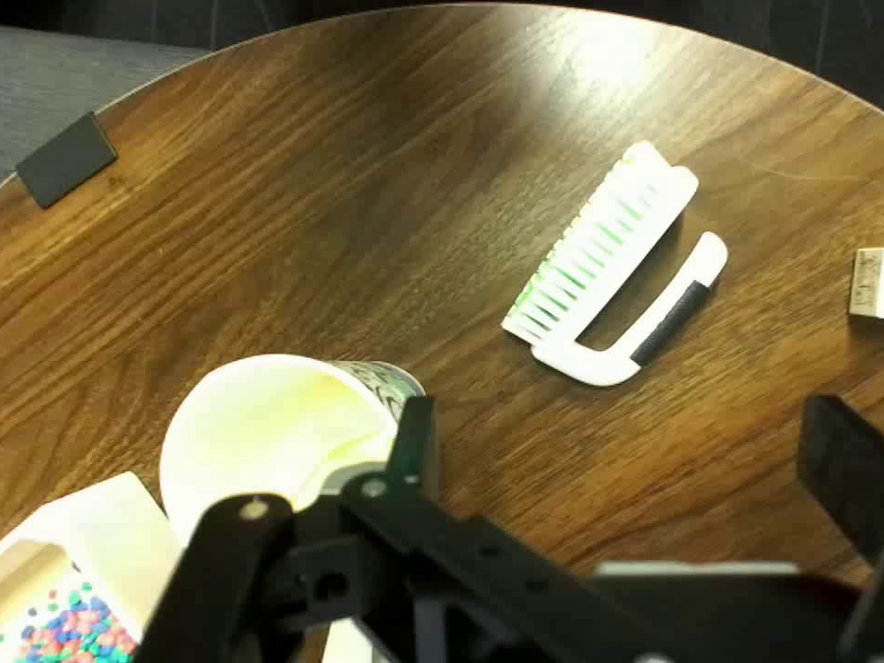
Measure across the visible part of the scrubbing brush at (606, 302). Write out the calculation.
Real span ≈ 10.7 cm
Edges: (557, 368), (697, 182)
Apparent span = sqrt((697 - 557)^2 + (368 - 182)^2) = 233 px
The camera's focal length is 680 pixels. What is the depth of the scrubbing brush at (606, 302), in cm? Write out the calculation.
Distance from the camera = focal length * real span / apparent span = 680 * 10.7 / 233 = 31.2 cm
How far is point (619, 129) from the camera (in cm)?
32.4
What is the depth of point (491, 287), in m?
0.33
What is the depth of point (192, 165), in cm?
34.4
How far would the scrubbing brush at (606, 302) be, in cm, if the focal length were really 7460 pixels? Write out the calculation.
Distance from the camera = focal length * real span / apparent span = 7460 * 10.7 / 233 = 342.6 cm
